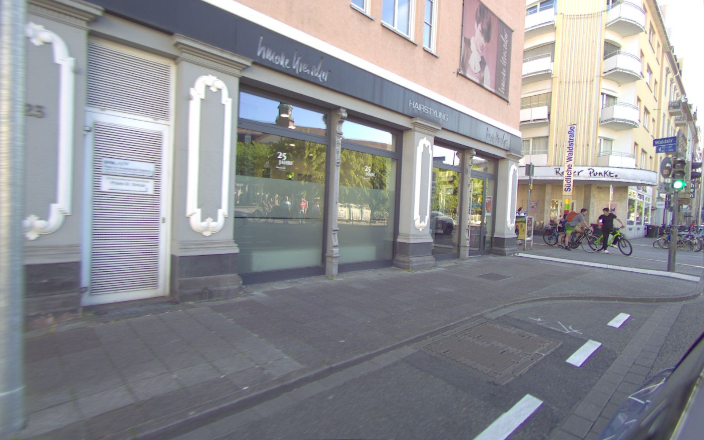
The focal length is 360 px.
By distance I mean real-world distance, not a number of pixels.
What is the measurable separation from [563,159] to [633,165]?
3.84m

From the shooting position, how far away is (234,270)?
5.13m

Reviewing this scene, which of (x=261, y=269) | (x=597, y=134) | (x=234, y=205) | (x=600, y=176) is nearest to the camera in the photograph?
(x=234, y=205)

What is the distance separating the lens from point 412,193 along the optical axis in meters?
8.08

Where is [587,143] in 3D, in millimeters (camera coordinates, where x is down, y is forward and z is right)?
(-4662, 24305, 16011)

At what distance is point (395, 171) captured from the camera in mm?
8418

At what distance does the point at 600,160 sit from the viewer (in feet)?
79.3

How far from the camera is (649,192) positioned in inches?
1174

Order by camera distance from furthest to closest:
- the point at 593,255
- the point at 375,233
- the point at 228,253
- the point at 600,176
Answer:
the point at 600,176, the point at 593,255, the point at 228,253, the point at 375,233

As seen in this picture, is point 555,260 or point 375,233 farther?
point 555,260

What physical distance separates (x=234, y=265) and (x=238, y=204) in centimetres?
93

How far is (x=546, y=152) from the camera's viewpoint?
24172 mm

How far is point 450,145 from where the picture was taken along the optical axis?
9.60m

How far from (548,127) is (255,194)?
83.1 ft

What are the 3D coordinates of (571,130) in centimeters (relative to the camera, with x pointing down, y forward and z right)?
(-450, 1999, 1229)

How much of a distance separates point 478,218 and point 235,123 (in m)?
8.10

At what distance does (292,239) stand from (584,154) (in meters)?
25.0

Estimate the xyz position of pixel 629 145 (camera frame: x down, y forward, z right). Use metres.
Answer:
(-4.63, 24.96, 19.35)

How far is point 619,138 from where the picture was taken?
83.2 feet

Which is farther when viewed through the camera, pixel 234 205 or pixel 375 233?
pixel 375 233

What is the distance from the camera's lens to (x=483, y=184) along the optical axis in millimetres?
11045

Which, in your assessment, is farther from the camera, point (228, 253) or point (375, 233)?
point (228, 253)

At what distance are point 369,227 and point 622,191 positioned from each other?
25686 mm
